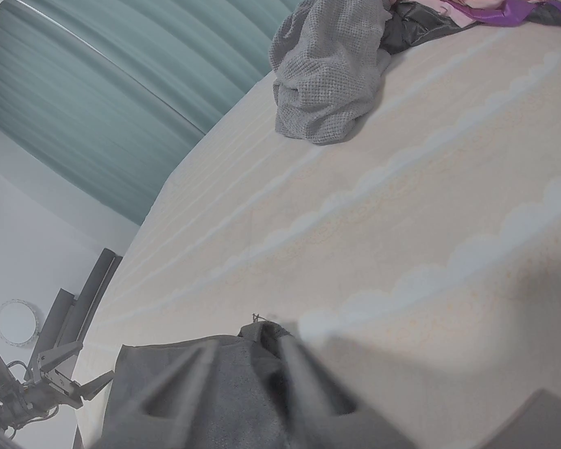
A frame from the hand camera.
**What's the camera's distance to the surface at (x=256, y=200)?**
9.2 inches

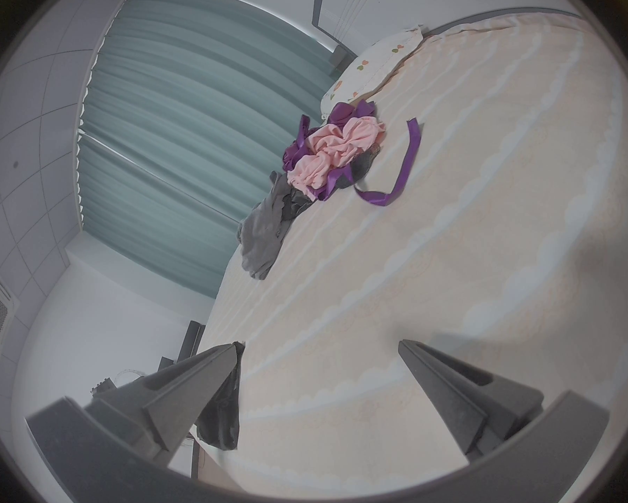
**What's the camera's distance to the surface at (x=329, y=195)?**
13.3 inches

